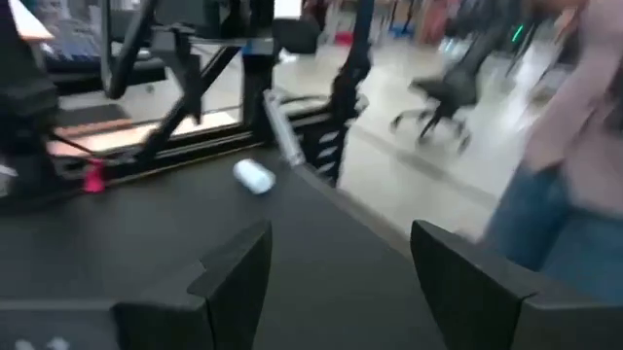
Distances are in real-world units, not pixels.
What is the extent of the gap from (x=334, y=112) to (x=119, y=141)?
0.45m

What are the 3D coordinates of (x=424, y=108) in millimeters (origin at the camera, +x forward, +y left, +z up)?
(3157, -1110, 700)

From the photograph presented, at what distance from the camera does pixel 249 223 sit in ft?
1.42

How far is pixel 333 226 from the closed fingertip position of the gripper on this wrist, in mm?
337

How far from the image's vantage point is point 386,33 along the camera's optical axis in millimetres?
5023

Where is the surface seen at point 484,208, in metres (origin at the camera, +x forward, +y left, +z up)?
(1.999, -1.084, -0.195)

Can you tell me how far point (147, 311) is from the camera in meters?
0.04

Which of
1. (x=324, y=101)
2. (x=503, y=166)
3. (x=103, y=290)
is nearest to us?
(x=103, y=290)

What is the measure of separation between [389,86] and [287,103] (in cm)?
347.1

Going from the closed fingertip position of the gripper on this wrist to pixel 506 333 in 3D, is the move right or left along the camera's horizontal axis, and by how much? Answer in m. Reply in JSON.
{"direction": "right", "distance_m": 0.028}

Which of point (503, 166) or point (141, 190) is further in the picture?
point (503, 166)

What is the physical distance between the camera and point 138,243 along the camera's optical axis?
0.38 m

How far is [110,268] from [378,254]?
314mm

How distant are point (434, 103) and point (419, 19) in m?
2.72

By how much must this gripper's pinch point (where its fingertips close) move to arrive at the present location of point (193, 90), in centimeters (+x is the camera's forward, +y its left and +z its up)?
(19.4, 12.7, 10.3)

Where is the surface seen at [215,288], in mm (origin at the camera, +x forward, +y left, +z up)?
(61, 19, -22)

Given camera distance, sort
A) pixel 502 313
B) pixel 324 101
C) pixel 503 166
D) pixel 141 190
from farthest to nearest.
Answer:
pixel 503 166 → pixel 324 101 → pixel 141 190 → pixel 502 313

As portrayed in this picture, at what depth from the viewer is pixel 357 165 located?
7.519ft

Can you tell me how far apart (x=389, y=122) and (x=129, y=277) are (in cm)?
289.4

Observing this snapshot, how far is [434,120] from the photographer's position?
271.4 cm

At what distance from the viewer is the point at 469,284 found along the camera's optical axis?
0.07 metres

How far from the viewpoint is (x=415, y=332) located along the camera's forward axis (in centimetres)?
31.8

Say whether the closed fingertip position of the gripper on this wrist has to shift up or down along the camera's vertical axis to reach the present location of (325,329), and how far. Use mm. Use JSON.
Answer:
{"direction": "down", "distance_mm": 131}

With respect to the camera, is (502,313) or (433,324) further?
(433,324)

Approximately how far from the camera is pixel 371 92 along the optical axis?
3.68m

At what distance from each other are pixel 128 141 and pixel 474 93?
106.53 inches

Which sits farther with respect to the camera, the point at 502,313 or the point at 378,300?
the point at 378,300
